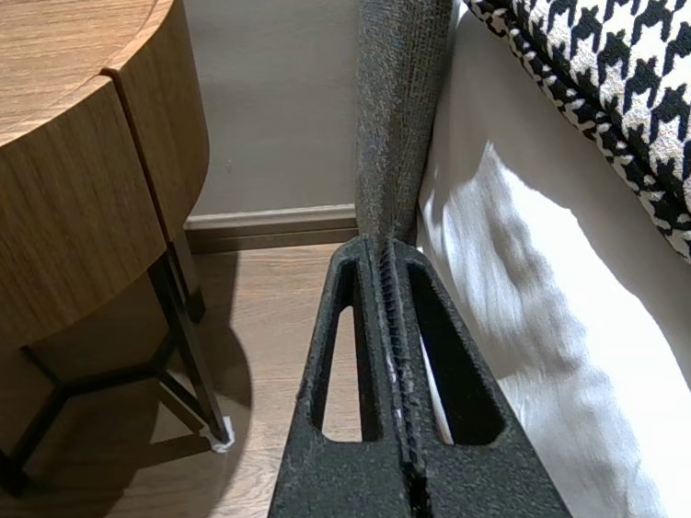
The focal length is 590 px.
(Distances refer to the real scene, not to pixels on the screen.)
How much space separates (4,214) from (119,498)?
0.567 m

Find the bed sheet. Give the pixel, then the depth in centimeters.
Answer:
(549,325), 32.0 centimeters

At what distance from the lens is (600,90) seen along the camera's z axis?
0.270 meters

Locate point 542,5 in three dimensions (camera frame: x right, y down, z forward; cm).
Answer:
(9.7, -12.6, 30.1)

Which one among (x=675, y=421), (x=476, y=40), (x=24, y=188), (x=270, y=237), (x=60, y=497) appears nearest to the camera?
(x=675, y=421)

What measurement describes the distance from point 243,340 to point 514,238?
64.9 centimetres

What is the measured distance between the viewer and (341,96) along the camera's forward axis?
82.3 cm

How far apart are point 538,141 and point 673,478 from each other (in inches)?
7.23

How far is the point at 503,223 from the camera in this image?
1.197 feet

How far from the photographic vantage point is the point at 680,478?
0.234 m

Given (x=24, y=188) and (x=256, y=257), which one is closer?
(x=24, y=188)

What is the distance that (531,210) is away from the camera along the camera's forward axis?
1.108 feet

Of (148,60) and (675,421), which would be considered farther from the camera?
(148,60)

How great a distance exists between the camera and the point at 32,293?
37.4cm

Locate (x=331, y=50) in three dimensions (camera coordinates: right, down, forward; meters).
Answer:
(-0.018, -0.266, 0.763)

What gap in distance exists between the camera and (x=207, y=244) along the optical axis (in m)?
1.028

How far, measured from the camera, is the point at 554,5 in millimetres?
296

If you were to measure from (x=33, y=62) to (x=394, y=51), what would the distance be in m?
0.251
